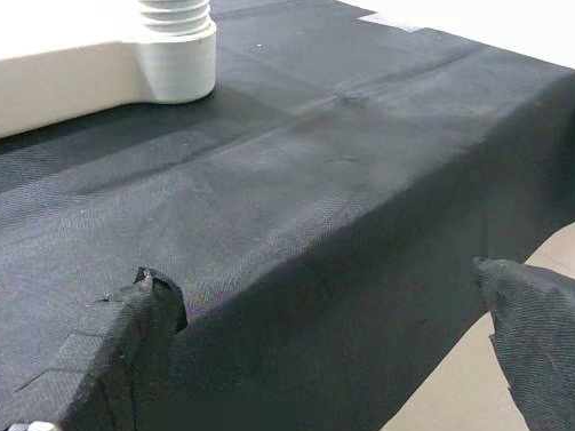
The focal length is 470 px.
In this picture, how far from the camera is point <492, 47>? 436 millimeters
What distance is point <140, 106> from the camera at? 276 millimeters
how far point <158, 4> from point <453, 50> 281 millimeters
Depth reading at point <158, 4>? 246 millimeters
